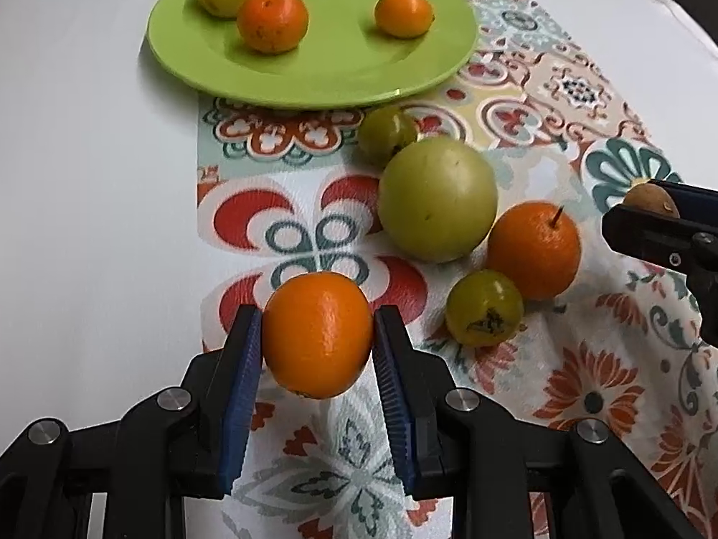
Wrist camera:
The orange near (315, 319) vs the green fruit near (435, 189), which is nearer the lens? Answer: The orange
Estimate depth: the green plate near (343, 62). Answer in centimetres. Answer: 25.0cm
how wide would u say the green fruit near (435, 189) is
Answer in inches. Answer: 1.8in
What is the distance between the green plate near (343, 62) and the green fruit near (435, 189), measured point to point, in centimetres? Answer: 12.8cm
